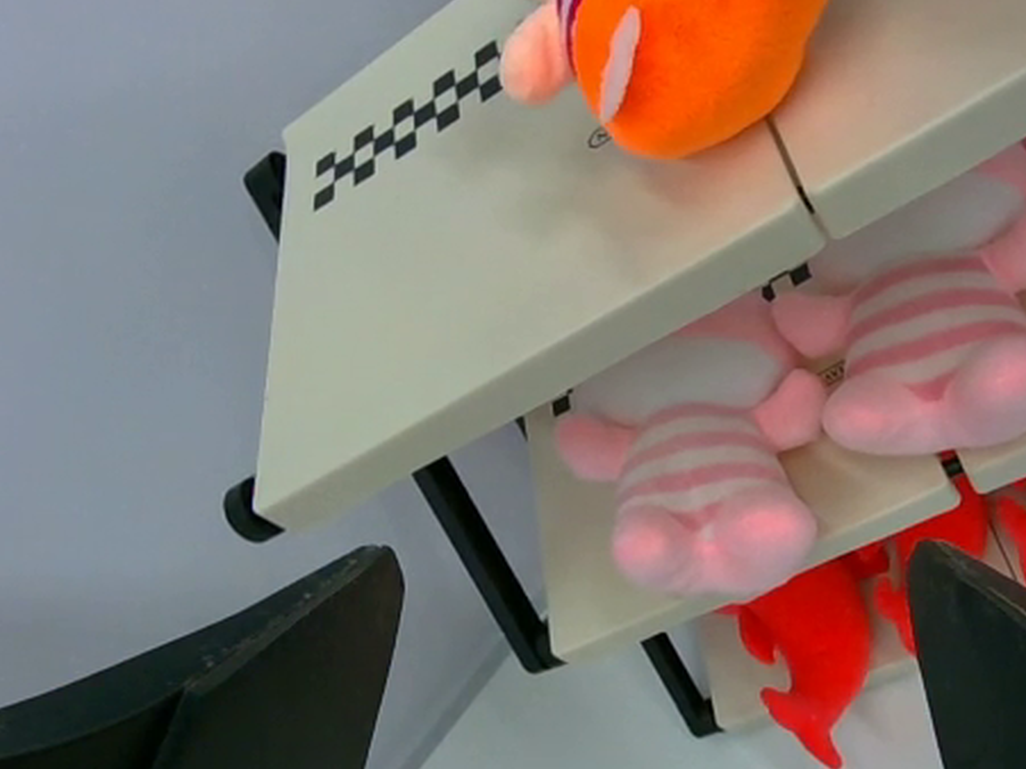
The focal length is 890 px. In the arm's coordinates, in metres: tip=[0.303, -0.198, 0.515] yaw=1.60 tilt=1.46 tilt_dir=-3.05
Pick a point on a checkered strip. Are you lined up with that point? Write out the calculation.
Checkered strip: pixel (412, 119)
Going straight down, the gripper lands at: (803, 675)
Offset right in the image ≈ -0.156 m
Offset up in the image ≈ 0.284 m
Image right, in the arm's axes = (cos(yaw), sin(yaw)) = (cos(1.60), sin(1.60)) = (-0.029, 1.000)
Image up, in the arm's axes = (-sin(yaw), cos(yaw)) = (-1.000, -0.029)
Move = offset right * image right + offset up * image up = -0.156 * (-0.029, 1.000) + 0.284 * (-1.000, -0.029) = (-0.279, -0.164) m
Target = tip + move = (0.303, -0.198) + (-0.279, -0.164) = (0.024, -0.362) m
Distance to move = sqrt((-0.279)^2 + (-0.164)^2) = 0.324 m
Lined up (within 0.02 m)? 0.324 >= 0.02, so no
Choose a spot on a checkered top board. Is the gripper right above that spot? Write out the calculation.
Checkered top board: pixel (478, 251)
Going straight down, the gripper lands at: (803, 675)
Offset right in the image ≈ -0.108 m
Offset up in the image ≈ 0.178 m
Image right, in the arm's axes = (cos(yaw), sin(yaw)) = (cos(1.60), sin(1.60)) = (-0.029, 1.000)
Image up, in the arm's axes = (-sin(yaw), cos(yaw)) = (-1.000, -0.029)
Move = offset right * image right + offset up * image up = -0.108 * (-0.029, 1.000) + 0.178 * (-1.000, -0.029) = (-0.175, -0.113) m
Target = tip + move = (0.303, -0.198) + (-0.175, -0.113) = (0.128, -0.311) m
Distance to move = sqrt((-0.175)^2 + (-0.113)^2) = 0.208 m
Lined up (within 0.02 m)? 0.208 >= 0.02, so no
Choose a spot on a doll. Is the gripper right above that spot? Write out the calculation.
Doll: pixel (681, 17)
Going straight down, the gripper lands at: (803, 675)
Offset right in the image ≈ 0.010 m (measured in the arm's xy plane; from this camera angle, the point appears left of the landing spot)
Offset up in the image ≈ 0.155 m
Image right, in the arm's axes = (cos(yaw), sin(yaw)) = (cos(1.60), sin(1.60)) = (-0.029, 1.000)
Image up, in the arm's axes = (-sin(yaw), cos(yaw)) = (-1.000, -0.029)
Move = offset right * image right + offset up * image up = 0.010 * (-0.029, 1.000) + 0.155 * (-1.000, -0.029) = (-0.155, 0.006) m
Target = tip + move = (0.303, -0.198) + (-0.155, 0.006) = (0.148, -0.192) m
Distance to move = sqrt((-0.155)^2 + 0.006^2) = 0.155 m
Lined up (within 0.02 m)? 0.155 >= 0.02, so no
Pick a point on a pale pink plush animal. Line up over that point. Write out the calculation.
Pale pink plush animal: pixel (690, 422)
Going straight down, the gripper lands at: (803, 675)
Offset right in the image ≈ -0.097 m
Offset up in the image ≈ 0.180 m
Image right, in the arm's axes = (cos(yaw), sin(yaw)) = (cos(1.60), sin(1.60)) = (-0.029, 1.000)
Image up, in the arm's axes = (-sin(yaw), cos(yaw)) = (-1.000, -0.029)
Move = offset right * image right + offset up * image up = -0.097 * (-0.029, 1.000) + 0.180 * (-1.000, -0.029) = (-0.177, -0.102) m
Target = tip + move = (0.303, -0.198) + (-0.177, -0.102) = (0.126, -0.300) m
Distance to move = sqrt((-0.177)^2 + (-0.102)^2) = 0.204 m
Lined up before the move (within 0.02 m)? 0.204 >= 0.02, so no
